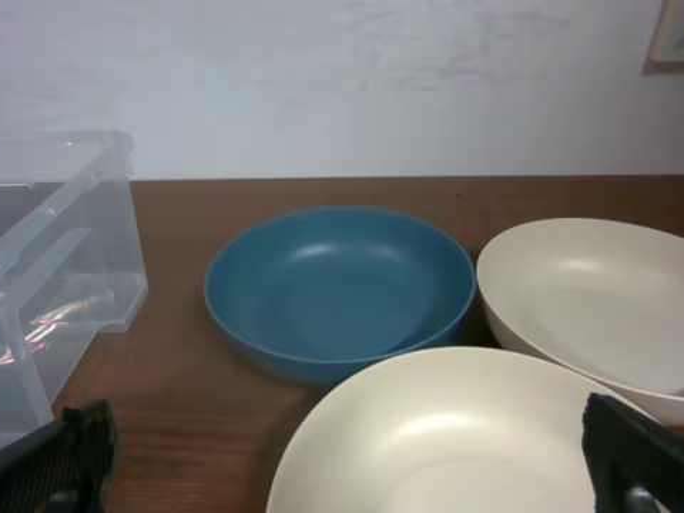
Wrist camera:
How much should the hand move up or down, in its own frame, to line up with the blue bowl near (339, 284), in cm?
Move the gripper 12.4cm down.
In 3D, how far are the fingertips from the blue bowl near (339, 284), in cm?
The gap is 31.7cm.
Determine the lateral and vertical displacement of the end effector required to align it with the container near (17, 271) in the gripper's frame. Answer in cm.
The gripper should go 17.9cm left and 4.3cm down.
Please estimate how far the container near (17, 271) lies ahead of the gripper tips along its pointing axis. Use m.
Close to 0.156m.
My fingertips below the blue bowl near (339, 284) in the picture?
Yes.
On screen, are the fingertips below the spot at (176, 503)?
No.
